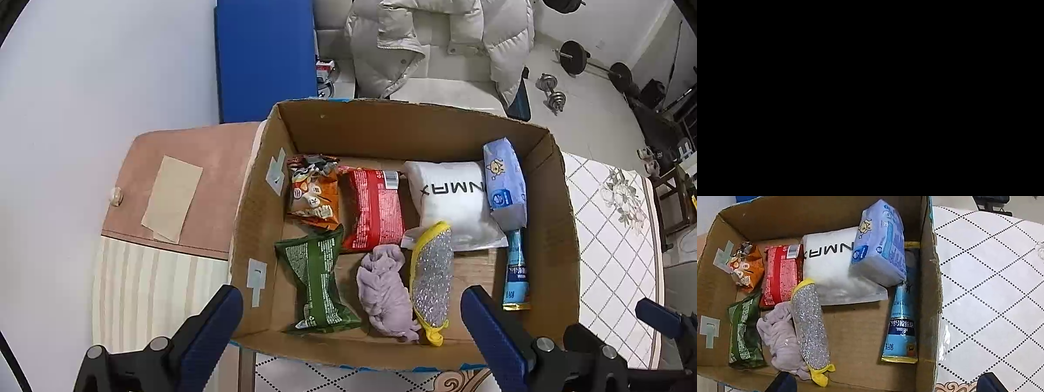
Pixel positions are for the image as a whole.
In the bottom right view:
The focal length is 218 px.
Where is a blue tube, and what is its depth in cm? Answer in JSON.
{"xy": [902, 322], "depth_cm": 25.6}
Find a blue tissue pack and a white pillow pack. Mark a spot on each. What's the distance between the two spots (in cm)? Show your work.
Blue tissue pack: at (880, 249), depth: about 22.0 cm
White pillow pack: at (830, 262), depth: about 25.0 cm
Difference in the image plane: about 6.0 cm
Depth difference = 25.0 - 22.0 = 3.0 cm
Straight-line distance = sqrt(difference in the image plane^2 + depth difference^2) = sqrt(6.0^2 + 3.0^2) = 6.7 cm
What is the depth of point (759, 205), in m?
0.244
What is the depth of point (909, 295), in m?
0.267
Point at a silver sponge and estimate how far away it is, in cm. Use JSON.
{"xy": [811, 325], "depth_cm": 24.2}
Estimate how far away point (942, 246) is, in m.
0.311
